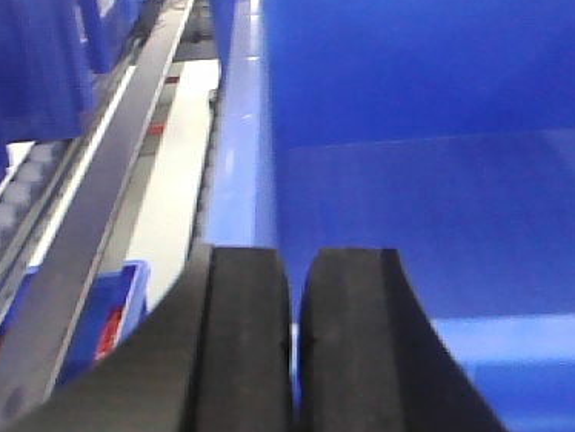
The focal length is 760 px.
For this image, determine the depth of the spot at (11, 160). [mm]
Approximately 638 mm
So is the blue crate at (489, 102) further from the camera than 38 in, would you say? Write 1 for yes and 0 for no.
0
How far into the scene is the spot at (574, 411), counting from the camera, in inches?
Approximately 7.9 in
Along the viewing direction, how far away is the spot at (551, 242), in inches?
Approximately 19.4 in
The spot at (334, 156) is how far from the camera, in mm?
Approximately 605 mm
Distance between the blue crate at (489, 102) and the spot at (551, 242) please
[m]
Approximately 0.153 m
